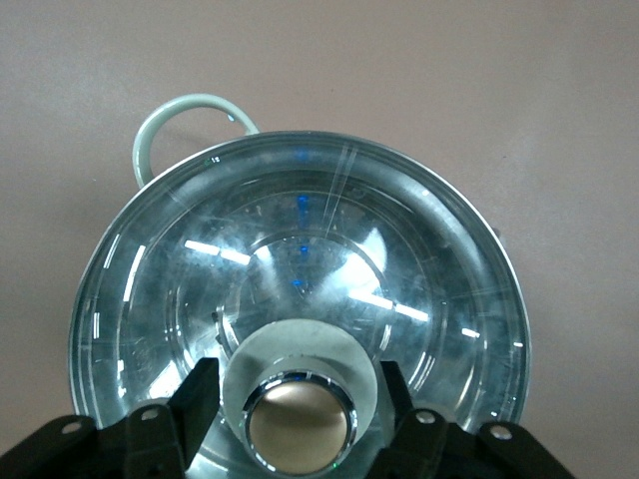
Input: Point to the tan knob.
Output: x=301, y=424
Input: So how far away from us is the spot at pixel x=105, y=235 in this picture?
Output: about 19.2 centimetres
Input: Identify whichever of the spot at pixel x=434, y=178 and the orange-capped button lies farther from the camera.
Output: can't see any orange-capped button
